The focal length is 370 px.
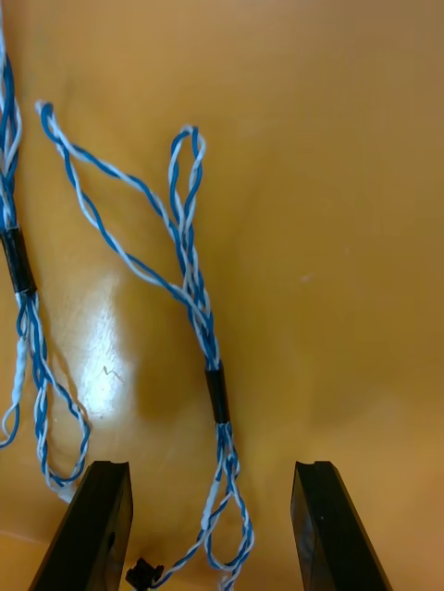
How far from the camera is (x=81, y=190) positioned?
0.093m

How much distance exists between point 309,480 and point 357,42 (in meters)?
0.105

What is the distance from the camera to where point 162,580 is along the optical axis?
138mm

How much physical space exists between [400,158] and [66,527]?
115 mm

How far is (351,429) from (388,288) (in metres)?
0.049

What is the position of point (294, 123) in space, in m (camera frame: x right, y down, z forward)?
(0.019, -0.041, 0.086)

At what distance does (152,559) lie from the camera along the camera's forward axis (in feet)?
0.466

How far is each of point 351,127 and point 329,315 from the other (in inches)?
1.92

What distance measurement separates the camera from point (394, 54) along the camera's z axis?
81 millimetres

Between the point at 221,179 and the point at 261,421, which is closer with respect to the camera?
the point at 221,179

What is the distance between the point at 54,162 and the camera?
90 mm

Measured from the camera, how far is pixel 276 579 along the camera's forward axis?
0.477 ft

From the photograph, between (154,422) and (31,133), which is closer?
(31,133)

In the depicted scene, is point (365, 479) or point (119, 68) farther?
point (365, 479)

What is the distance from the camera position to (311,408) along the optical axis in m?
0.115

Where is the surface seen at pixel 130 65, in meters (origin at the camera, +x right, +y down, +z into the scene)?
(-0.019, -0.053, 0.082)

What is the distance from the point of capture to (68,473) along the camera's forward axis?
0.126 metres

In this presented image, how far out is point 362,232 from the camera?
0.312ft

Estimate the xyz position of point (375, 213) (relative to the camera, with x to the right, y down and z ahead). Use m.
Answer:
(0.041, -0.021, 0.093)

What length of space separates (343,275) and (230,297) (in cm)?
3.1

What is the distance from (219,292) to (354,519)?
6.3cm
